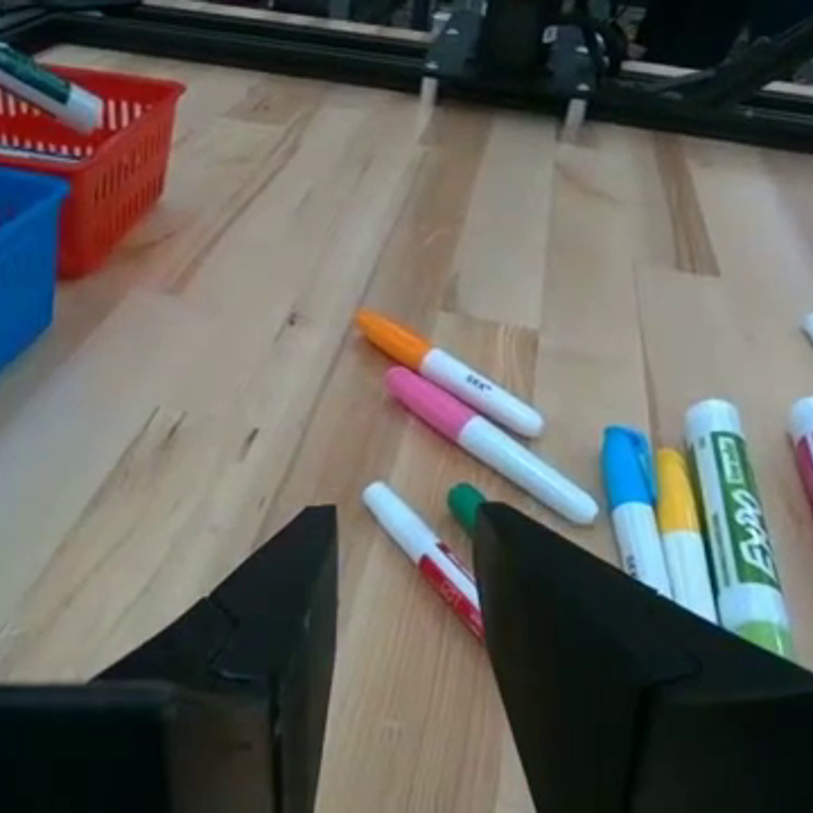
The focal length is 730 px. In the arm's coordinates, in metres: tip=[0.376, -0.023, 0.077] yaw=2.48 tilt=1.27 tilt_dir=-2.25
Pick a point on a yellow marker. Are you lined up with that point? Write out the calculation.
Yellow marker: at (685, 552)
Going straight down, the gripper lands at: (378, 810)
Error right in the image ≈ 0.091 m
Error up in the image ≈ 0.067 m
Image right, in the arm's axes = (cos(yaw), sin(yaw)) = (cos(2.48), sin(2.48)) = (-0.789, 0.614)
Image up, in the arm's axes = (-sin(yaw), cos(yaw)) = (-0.614, -0.789)
Move = error right × image right + error up × image up = 0.091 × (-0.789, 0.614) + 0.067 × (-0.614, -0.789) = (-0.113, 0.003) m
Goal = tip + move = (0.376, -0.023) + (-0.113, 0.003) = (0.263, -0.020) m
Distance to move = √((-0.113)² + 0.003²) = 0.113 m
Lined up (within 0.02 m)? 0.113 ≥ 0.02, so no
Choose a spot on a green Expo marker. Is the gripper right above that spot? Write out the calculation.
Green Expo marker: at (739, 552)
Going straight down, the gripper lands at: (378, 810)
Error right in the image ≈ 0.103 m
Error up in the image ≈ 0.063 m
Image right, in the arm's axes = (cos(yaw), sin(yaw)) = (cos(2.48), sin(2.48)) = (-0.789, 0.614)
Image up, in the arm's axes = (-sin(yaw), cos(yaw)) = (-0.614, -0.789)
Move = error right × image right + error up × image up = 0.103 × (-0.789, 0.614) + 0.063 × (-0.614, -0.789) = (-0.120, 0.014) m
Goal = tip + move = (0.376, -0.023) + (-0.120, 0.014) = (0.256, -0.009) m
Distance to move = √((-0.120)² + 0.014²) = 0.121 m
Lined up (within 0.02 m)? 0.121 ≥ 0.02, so no
